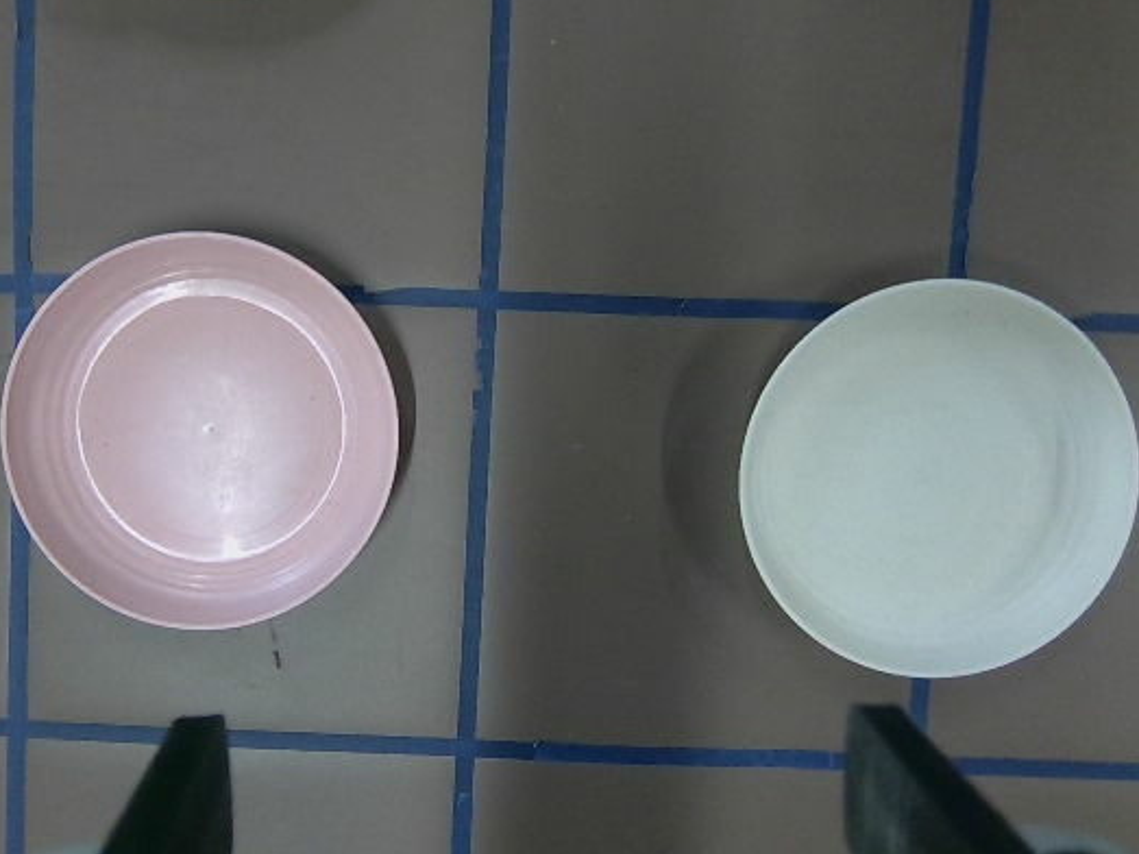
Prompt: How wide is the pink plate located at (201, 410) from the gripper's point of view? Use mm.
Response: 200mm

